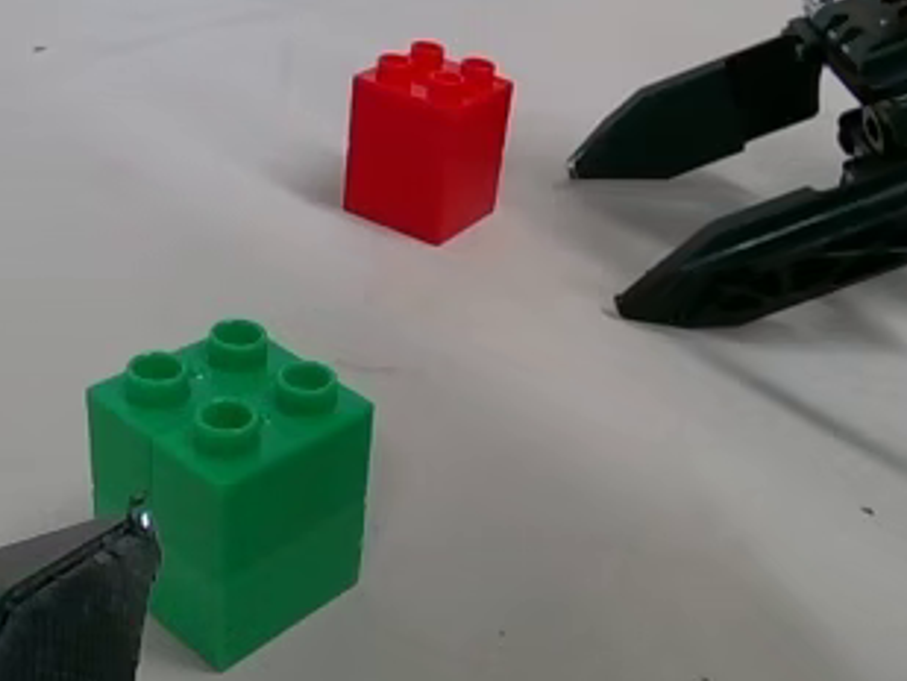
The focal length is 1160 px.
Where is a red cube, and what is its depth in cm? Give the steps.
Location: (424, 139)
Edge pixels: (411, 236), (439, 41)
Span in pixels = sqrt((439 - 411)^2 + (236 - 41)^2) = 197 px
Actual span ≈ 4.9 cm
Depth = focal length * actual span / span in pixels = 1160 * 4.9 / 197 = 28.9 cm
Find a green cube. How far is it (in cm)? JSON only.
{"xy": [233, 474], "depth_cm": 16.1}
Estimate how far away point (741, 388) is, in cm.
26.6
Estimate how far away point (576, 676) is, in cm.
18.8
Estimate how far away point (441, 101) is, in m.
0.283
